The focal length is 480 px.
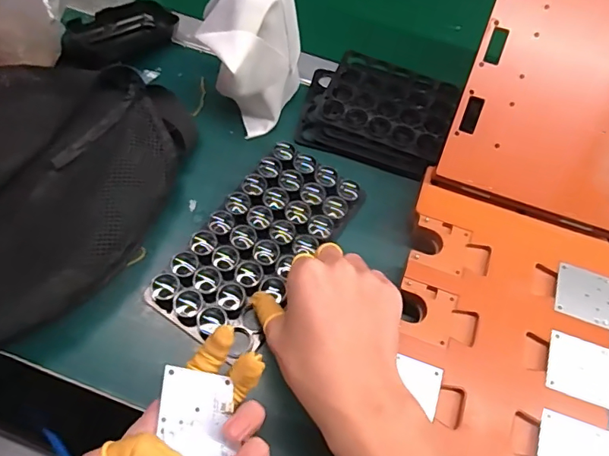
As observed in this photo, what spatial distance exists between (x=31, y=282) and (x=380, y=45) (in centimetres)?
80.0

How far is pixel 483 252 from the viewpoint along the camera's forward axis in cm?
39.4

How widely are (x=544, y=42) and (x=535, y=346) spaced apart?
0.804 feet

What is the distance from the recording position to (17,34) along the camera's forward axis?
1.475 ft

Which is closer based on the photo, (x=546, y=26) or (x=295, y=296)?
(x=295, y=296)

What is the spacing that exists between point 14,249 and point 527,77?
43.2 cm

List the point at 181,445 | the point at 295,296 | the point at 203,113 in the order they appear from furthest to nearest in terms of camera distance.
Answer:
the point at 203,113
the point at 295,296
the point at 181,445

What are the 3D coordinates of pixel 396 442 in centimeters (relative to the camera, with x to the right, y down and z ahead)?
(4.9, 11.5, 25.9)

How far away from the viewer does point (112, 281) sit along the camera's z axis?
0.38m

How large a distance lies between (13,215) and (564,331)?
0.43 metres

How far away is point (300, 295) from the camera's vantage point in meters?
0.30

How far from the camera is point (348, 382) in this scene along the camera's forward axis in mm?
273

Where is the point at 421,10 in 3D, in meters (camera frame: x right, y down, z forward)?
(0.213, -0.399, 0.895)

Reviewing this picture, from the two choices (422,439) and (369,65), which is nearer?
(422,439)

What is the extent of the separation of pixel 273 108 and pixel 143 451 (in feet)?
1.05

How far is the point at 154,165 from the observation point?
0.42m

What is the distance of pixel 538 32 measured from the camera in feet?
1.32

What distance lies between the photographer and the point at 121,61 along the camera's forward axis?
0.49 m

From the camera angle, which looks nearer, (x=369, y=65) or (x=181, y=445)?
(x=181, y=445)

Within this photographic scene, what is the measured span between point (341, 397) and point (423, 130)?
11.18 inches

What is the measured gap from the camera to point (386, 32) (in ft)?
3.08

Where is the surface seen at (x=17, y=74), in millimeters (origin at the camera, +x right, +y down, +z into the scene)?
(-256, -137, 423)

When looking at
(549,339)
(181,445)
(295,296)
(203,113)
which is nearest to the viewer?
(181,445)
